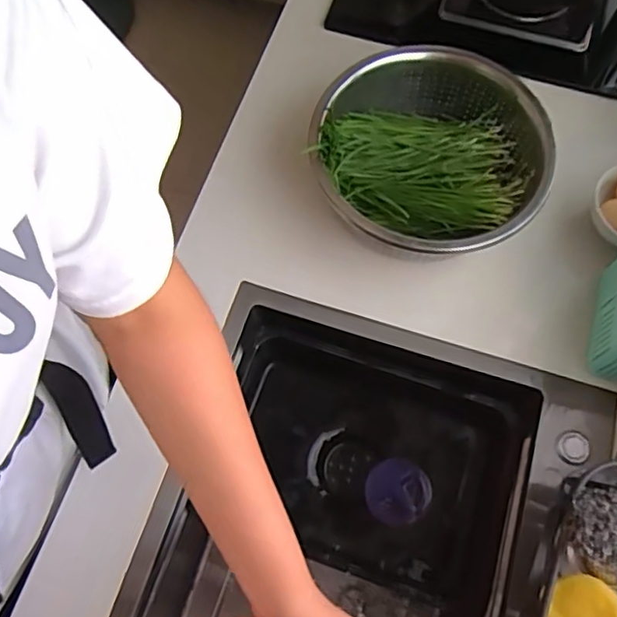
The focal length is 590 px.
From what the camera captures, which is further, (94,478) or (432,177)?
(432,177)

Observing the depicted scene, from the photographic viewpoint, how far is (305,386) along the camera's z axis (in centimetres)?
81.4

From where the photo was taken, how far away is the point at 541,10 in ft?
2.757

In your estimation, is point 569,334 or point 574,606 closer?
point 574,606

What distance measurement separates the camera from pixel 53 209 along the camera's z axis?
283 millimetres

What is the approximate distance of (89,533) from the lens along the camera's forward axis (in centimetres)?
61.0

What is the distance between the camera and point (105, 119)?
308 millimetres

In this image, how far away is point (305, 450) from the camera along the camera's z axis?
79.3 cm

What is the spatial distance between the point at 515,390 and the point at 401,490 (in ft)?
0.631

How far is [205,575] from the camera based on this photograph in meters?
0.611

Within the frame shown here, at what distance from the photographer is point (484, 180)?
2.353ft

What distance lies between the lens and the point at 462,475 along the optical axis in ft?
2.507

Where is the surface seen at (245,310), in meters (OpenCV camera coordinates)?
(-0.078, 0.003, 0.732)

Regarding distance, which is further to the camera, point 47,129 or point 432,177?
point 432,177

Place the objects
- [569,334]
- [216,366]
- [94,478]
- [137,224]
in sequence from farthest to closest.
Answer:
[569,334], [94,478], [216,366], [137,224]

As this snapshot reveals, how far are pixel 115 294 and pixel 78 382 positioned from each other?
18.7 centimetres

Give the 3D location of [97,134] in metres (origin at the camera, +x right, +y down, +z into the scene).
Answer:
(-0.107, -0.088, 0.301)

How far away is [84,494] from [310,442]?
11.71 inches

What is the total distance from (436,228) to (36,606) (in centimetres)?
58.3

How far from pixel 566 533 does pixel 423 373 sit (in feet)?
0.896

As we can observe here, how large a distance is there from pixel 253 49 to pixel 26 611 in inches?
62.37

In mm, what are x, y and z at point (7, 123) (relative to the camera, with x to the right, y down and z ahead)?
(-123, -76, 242)

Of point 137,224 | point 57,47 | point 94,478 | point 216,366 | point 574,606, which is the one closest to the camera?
point 57,47
